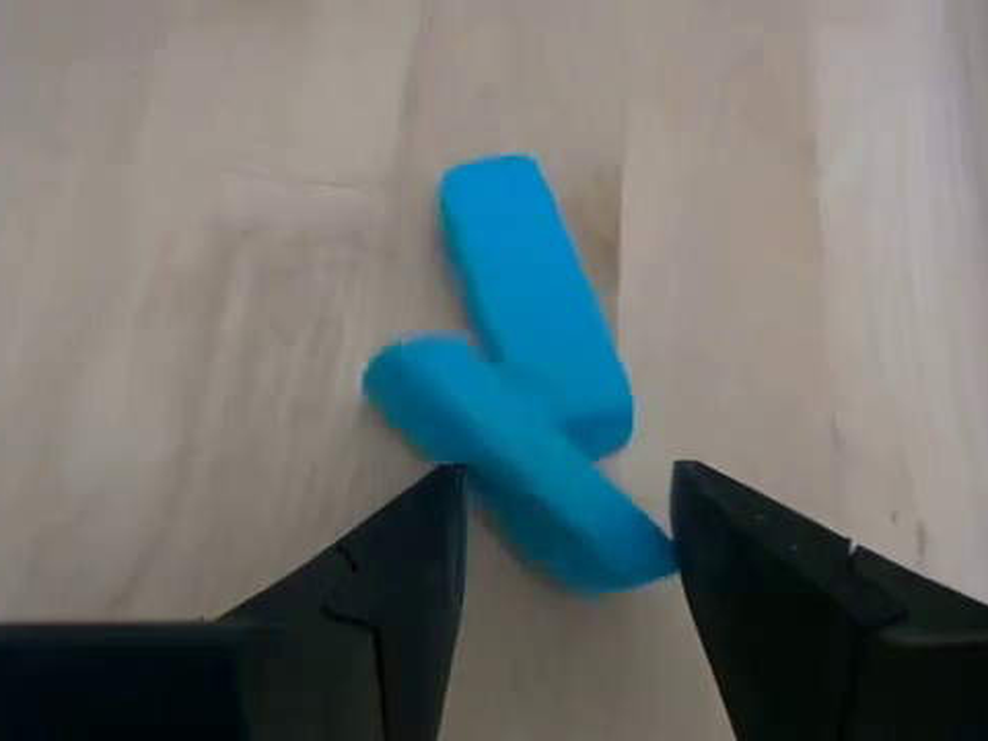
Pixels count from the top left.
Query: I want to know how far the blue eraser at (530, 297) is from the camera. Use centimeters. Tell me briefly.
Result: About 11.2 centimetres.
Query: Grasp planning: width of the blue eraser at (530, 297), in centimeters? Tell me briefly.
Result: Just about 2.1 centimetres.
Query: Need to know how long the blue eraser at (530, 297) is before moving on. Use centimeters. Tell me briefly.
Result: 5.6 centimetres end to end.
